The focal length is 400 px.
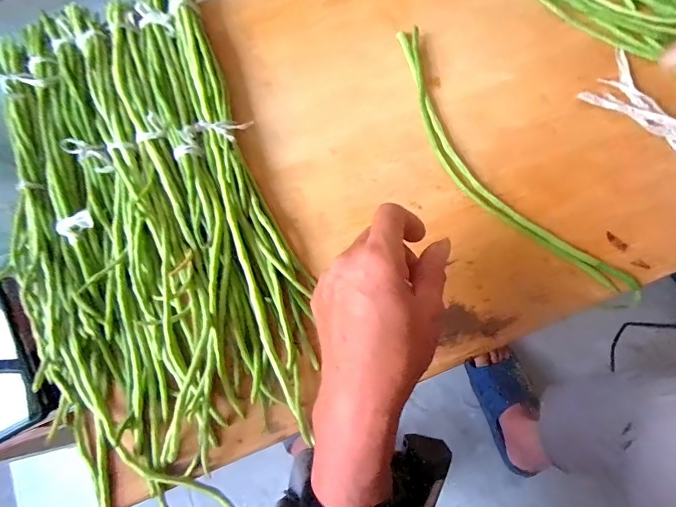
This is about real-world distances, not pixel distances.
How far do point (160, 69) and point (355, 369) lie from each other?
39.8 cm

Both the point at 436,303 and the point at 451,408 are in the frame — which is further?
the point at 451,408

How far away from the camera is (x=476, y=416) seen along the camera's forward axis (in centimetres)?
75.1

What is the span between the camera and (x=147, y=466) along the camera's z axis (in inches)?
14.05

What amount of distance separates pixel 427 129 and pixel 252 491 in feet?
2.52

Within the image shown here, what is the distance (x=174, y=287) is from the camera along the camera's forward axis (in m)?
0.39

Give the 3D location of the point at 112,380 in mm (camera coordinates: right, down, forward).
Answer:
(-212, 122, 384)

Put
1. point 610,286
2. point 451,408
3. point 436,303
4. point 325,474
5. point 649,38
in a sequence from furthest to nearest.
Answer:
point 451,408, point 649,38, point 610,286, point 436,303, point 325,474

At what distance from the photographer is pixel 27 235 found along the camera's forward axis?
40.8 centimetres

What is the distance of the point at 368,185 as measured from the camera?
0.42m

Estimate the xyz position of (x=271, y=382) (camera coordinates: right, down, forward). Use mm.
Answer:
(-61, 123, 372)

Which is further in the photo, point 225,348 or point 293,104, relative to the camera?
point 293,104

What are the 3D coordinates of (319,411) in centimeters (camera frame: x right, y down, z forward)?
(-1.1, 10.2, 25.2)

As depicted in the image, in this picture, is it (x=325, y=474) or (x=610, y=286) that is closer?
(x=325, y=474)

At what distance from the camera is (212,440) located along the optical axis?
0.36 m

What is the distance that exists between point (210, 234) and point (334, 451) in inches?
9.58

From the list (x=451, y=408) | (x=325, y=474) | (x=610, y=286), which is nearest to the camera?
(x=325, y=474)

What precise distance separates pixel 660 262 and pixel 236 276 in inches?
16.22

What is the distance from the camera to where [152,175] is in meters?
0.42

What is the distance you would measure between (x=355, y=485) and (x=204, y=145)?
0.35 meters

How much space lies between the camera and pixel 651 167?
39.4 cm

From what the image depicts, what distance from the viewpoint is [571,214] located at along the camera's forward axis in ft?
1.28
